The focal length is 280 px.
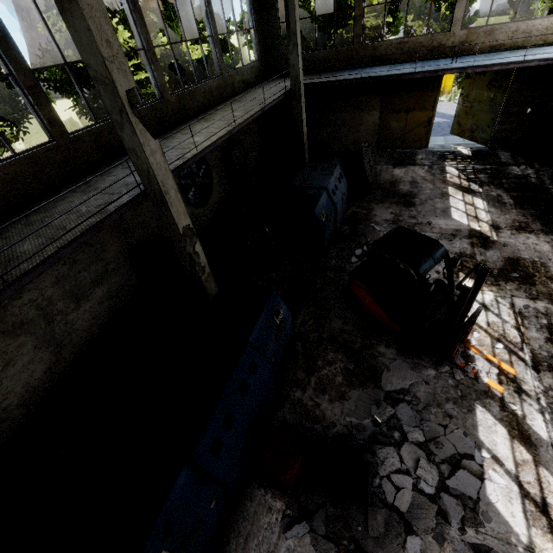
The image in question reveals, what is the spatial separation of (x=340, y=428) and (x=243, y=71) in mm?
15358

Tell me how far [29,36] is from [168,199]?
103456 millimetres

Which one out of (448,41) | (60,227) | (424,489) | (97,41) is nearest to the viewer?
(97,41)

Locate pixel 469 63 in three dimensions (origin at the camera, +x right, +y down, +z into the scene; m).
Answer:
(7.70, -8.50, 11.03)

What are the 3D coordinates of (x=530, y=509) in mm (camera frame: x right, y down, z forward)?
(4102, 3754, 4457)

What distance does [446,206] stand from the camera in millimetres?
11086

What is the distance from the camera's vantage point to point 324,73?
46.7ft

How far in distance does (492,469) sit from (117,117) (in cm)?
921

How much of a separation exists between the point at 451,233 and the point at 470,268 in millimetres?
1850

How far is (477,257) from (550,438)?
17.4 feet

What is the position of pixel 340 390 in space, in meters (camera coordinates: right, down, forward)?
(1.46, 2.58, 6.29)

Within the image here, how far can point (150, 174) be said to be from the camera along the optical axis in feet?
18.6

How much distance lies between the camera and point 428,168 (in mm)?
13672

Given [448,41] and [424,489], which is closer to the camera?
[424,489]

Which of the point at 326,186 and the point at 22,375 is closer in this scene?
the point at 22,375

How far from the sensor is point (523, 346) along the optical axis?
6.45 m

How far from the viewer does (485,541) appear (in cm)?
427

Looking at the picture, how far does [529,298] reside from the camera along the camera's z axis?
7.37m

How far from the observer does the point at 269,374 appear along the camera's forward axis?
5691 millimetres

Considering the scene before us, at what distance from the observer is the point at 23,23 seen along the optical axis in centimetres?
6762

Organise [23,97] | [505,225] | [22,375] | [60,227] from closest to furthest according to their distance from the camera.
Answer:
[60,227], [23,97], [22,375], [505,225]

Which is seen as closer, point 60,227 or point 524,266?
point 60,227

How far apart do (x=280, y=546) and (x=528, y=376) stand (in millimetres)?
5989
